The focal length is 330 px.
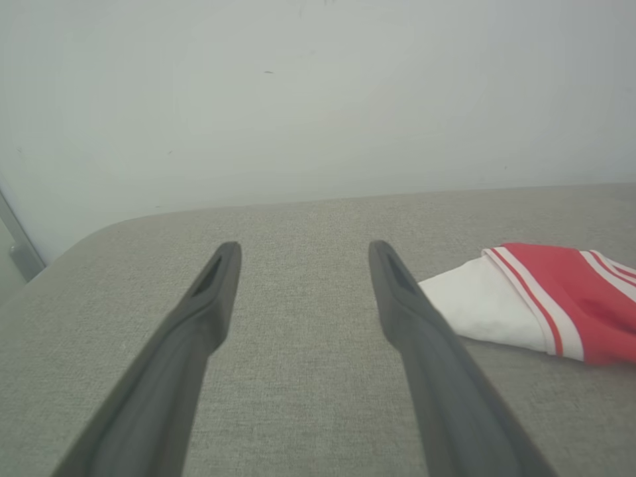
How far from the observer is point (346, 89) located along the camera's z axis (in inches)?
21.30

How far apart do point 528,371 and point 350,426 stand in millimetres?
121

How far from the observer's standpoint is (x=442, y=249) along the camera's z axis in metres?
0.324

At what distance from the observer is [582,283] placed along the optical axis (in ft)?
0.739

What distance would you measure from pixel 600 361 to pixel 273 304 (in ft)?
0.760

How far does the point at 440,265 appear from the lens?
0.301 meters

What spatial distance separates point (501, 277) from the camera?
0.772 feet

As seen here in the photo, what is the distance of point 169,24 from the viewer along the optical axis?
1.632 feet

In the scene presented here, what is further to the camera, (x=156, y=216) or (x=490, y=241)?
(x=156, y=216)

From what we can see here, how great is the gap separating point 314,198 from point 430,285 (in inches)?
17.17

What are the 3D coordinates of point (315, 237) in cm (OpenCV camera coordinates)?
(-0.3, -0.1, 36.9)

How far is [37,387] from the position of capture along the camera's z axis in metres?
0.237

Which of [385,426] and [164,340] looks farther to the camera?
[385,426]

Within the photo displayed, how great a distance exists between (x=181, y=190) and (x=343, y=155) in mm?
335

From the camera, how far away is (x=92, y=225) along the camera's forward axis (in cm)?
70.9

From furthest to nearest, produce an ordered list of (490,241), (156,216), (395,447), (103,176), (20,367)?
(103,176) → (156,216) → (490,241) → (20,367) → (395,447)

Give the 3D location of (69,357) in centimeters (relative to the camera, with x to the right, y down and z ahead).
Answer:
(-20.2, 9.7, 25.8)

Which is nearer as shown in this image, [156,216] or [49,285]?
[49,285]

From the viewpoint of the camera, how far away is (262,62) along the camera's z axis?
0.524 meters

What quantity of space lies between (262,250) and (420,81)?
1.314 ft

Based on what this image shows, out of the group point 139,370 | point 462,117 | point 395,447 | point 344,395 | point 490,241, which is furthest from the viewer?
point 462,117

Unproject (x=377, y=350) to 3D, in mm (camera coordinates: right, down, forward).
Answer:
(43, 80, 234)

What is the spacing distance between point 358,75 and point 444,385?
556 mm
